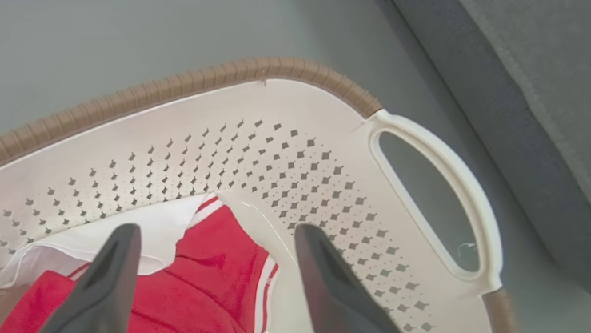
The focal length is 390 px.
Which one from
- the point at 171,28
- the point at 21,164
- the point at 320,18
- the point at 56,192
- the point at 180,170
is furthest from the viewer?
the point at 320,18

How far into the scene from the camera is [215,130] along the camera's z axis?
25.0cm

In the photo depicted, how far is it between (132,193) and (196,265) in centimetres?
7.0

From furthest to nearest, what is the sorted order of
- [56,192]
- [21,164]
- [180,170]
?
[180,170] → [56,192] → [21,164]

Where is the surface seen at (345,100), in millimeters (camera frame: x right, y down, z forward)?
(27, -36, 222)

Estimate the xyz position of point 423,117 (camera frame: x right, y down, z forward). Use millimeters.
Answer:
(142, -55, 468)

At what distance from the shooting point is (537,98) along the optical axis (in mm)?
326

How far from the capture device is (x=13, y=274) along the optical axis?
22.8 cm

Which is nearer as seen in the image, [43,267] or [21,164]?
[21,164]

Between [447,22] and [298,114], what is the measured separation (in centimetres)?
20.6

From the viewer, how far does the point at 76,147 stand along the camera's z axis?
0.615 feet

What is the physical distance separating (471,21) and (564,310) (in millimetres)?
325

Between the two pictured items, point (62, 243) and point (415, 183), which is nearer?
point (62, 243)

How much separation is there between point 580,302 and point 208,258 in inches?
16.70

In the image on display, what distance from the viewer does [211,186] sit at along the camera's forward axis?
30.5cm

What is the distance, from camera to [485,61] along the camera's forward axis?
35.1 cm

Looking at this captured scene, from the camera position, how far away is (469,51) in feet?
1.183

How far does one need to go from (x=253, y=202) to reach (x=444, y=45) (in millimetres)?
230

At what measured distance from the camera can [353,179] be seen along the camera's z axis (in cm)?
24.4

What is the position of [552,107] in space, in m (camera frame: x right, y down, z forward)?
(0.190, -0.044, 0.319)

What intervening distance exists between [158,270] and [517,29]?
0.323 meters

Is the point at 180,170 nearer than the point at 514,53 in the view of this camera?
Yes

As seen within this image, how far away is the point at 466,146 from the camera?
1.569ft
